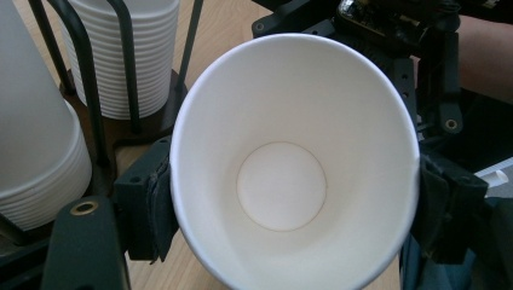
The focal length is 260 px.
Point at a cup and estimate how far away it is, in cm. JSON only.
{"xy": [281, 181], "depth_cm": 13.0}
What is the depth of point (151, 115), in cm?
23.3
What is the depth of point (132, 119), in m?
0.204
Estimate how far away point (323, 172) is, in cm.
12.3
